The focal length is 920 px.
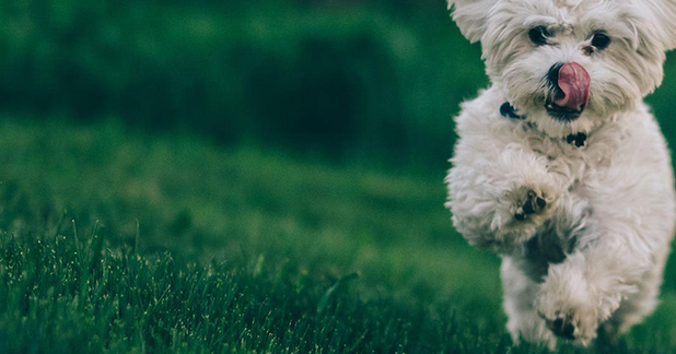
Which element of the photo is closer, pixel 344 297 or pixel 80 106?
pixel 344 297

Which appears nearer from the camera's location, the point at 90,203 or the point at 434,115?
the point at 90,203

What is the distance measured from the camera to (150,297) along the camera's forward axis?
299 cm

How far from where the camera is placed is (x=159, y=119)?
29.6 feet

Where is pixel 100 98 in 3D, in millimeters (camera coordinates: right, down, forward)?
(-2223, -737, 8808)

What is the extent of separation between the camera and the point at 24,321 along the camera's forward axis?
241cm

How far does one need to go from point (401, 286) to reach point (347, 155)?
4.61 meters

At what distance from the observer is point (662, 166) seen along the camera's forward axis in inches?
140

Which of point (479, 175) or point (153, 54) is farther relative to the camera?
point (153, 54)

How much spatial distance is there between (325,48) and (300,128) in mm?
867

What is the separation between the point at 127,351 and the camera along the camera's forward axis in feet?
8.03

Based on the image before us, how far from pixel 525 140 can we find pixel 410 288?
5.39ft

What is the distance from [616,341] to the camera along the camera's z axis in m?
3.93

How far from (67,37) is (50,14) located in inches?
16.0

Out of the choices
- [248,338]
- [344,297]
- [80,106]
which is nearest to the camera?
[248,338]

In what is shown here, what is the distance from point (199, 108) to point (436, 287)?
15.2 feet

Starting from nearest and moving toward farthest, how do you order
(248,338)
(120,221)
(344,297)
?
(248,338) → (344,297) → (120,221)

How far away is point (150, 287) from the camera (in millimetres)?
3028

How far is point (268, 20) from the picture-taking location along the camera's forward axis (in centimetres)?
1073

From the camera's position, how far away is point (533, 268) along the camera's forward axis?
371 cm

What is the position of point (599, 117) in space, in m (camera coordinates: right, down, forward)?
(0.93, -0.21, 3.20)

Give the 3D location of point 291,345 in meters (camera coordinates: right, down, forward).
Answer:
(-0.15, 0.54, 2.97)

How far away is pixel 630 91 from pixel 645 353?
1.24m
